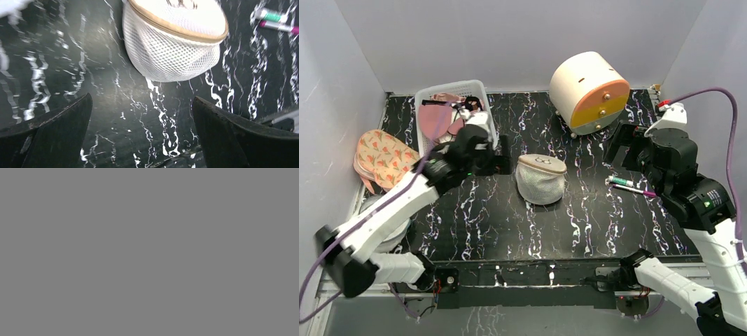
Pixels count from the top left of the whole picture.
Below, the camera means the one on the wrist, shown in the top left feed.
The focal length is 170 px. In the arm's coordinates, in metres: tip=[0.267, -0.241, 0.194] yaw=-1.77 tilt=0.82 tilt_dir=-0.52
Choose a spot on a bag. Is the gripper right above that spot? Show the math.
Bag: at (168, 49)
Where the gripper would land: (113, 78)
Gap right in the image ~ 0.058 m
Gap up in the image ~ 0.048 m
Image right, in the arm's axes = (cos(yaw), sin(yaw)) = (cos(-1.77), sin(-1.77)) = (-0.198, -0.980)
Image up, in the arm's axes = (-sin(yaw), cos(yaw)) = (0.980, -0.198)
Move = gap right * image right + gap up * image up = 0.058 * (-0.198, -0.980) + 0.048 * (0.980, -0.198) = (0.036, -0.066) m
Goal = tip + move = (0.267, -0.241) + (0.036, -0.066) = (0.303, -0.307) m
Distance to move = sqrt(0.036**2 + (-0.066)**2) = 0.075 m
Lined up (within 0.02 m)? 0.075 >= 0.02, so no
